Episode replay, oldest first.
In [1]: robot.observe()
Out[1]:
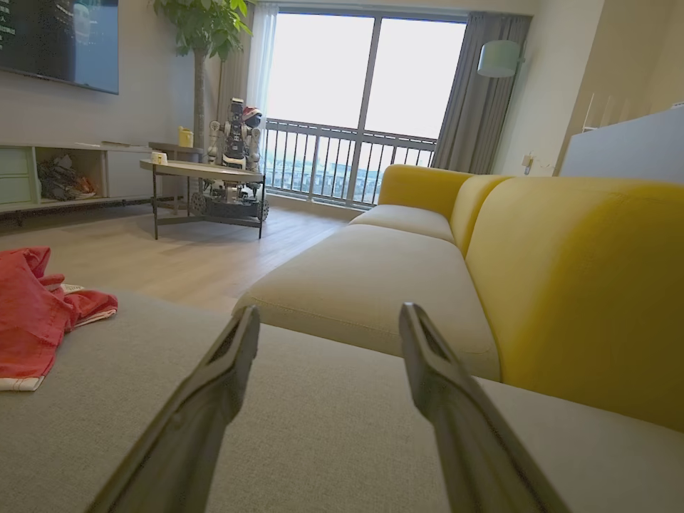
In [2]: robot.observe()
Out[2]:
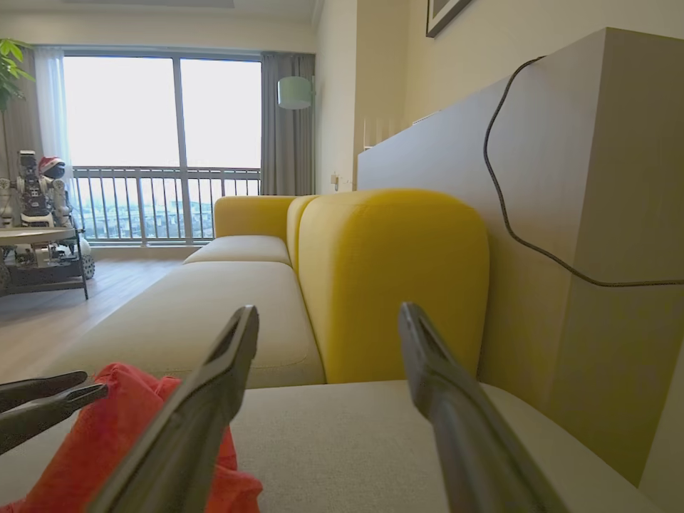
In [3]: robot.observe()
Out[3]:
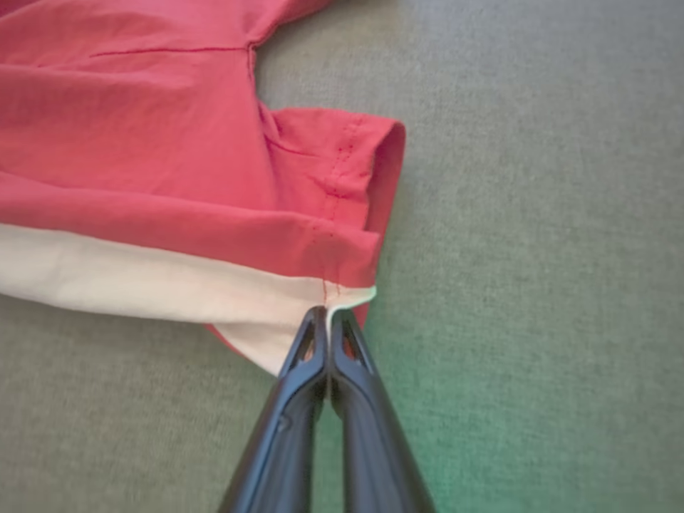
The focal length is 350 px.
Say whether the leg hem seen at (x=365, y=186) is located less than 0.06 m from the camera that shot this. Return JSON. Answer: {"value": false}
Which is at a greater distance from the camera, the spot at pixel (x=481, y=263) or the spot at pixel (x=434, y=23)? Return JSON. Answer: {"value": "spot at pixel (x=434, y=23)"}
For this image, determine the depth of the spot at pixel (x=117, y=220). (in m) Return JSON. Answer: {"value_m": 0.15}
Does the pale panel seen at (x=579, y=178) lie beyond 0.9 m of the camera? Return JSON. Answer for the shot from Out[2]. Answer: {"value": false}
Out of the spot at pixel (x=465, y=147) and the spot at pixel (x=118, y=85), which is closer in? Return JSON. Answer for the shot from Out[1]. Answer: {"value": "spot at pixel (x=118, y=85)"}
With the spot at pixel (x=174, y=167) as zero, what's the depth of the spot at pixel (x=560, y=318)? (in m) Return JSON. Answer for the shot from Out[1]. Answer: {"value_m": -1.52}
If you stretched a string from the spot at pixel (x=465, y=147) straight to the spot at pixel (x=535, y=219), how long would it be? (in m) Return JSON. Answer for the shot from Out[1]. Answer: {"value_m": 3.10}
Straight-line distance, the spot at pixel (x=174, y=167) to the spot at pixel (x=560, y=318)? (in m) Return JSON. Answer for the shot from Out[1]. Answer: {"value_m": 2.13}
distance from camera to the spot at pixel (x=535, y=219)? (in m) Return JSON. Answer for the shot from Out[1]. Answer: {"value_m": 0.80}
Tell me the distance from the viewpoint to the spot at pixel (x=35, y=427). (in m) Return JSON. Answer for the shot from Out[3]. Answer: {"value_m": 0.14}
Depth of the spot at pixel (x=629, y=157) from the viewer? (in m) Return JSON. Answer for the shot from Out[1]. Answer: {"value_m": 1.11}
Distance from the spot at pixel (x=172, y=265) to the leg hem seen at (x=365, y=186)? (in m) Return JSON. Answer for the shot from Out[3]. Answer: {"value_m": 0.09}
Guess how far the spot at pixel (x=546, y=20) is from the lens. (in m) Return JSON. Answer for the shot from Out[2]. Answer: {"value_m": 0.97}
